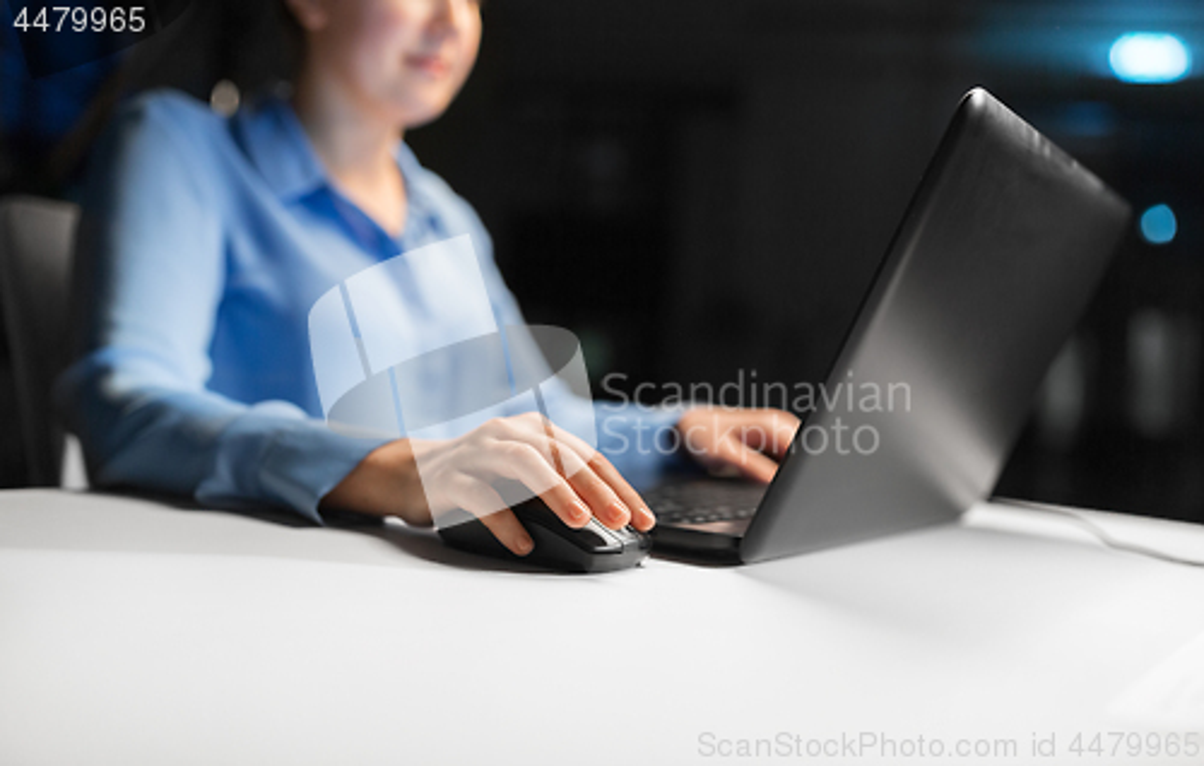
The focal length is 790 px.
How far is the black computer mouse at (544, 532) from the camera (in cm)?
37.5
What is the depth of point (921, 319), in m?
0.405
